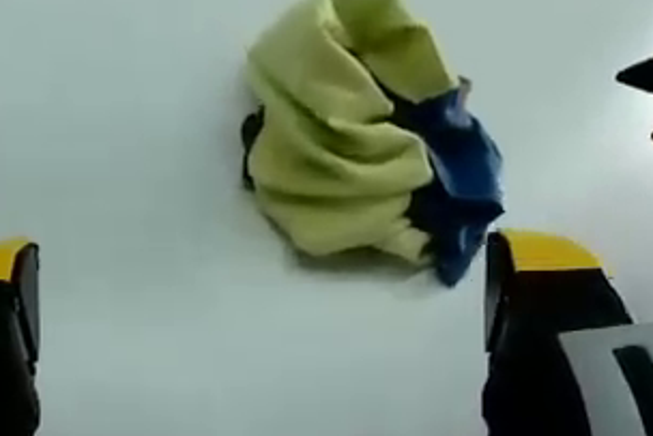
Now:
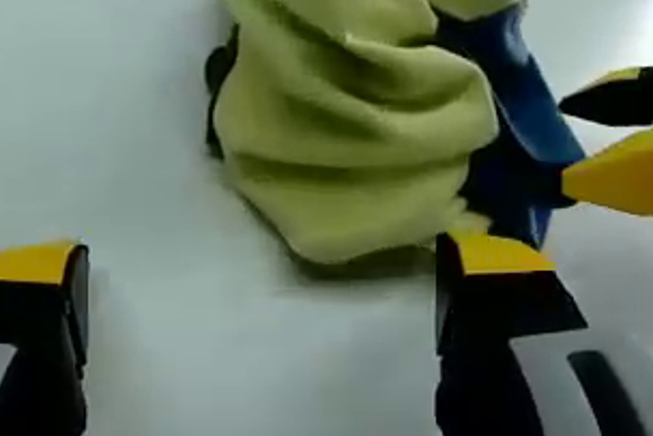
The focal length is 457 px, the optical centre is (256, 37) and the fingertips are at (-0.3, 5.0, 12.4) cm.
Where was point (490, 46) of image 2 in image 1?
[433, 118]
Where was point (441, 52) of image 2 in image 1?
[391, 127]
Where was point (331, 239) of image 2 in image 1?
[320, 239]
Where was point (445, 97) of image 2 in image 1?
[391, 156]
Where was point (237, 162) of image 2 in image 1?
[263, 192]
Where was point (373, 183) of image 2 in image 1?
[345, 206]
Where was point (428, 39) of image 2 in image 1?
[386, 118]
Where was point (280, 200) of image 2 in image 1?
[288, 216]
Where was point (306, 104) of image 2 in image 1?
[305, 157]
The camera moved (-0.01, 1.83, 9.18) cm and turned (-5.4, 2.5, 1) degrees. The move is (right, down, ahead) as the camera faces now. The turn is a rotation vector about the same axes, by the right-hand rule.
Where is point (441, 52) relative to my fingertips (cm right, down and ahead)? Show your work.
Match in image 1: (391, 127)
Lens distortion: small
Without the rotation = (391, 127) rotated by (5.4, -2.5, -1) degrees = (369, 80)
Parallax in x = 369 − 441 = -72 px
Pixels from centre = 369 − 256 = 113 px
Depth = (focal length × move right − pixels from centre × move ahead) ÷ parallax = (457 × (-0.01) − 113 × 9.18) ÷ (-72) = (-4.57 − 1037.34) ÷ (-72) = -1041.91 ÷ (-72) = 14.5 cm
Right of the camera ≈ 6.2 cm
Down from the camera ≈ 0.5 cm
Offset = (right, down, depth) − fingertips = (6.2, 0.5, 14.5) − (-0.3, 5.0, 12.4) = (6.5, -4.5, 2.1) cm
Between the fingers? no
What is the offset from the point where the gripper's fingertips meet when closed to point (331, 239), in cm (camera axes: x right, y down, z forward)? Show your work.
Match in image 1: (320, 239)
Lens distortion: too large to triangulate
Depth ≈ 13.3 cm
Right of the camera ≈ 2.4 cm
Down from the camera ≈ 6.4 cm
Offset = (right, down, depth) − fingertips = (2.4, 6.4, 13.3) − (-0.3, 5.0, 12.4) = (2.7, 1.4, 0.9) cm
Between the fingers? maybe
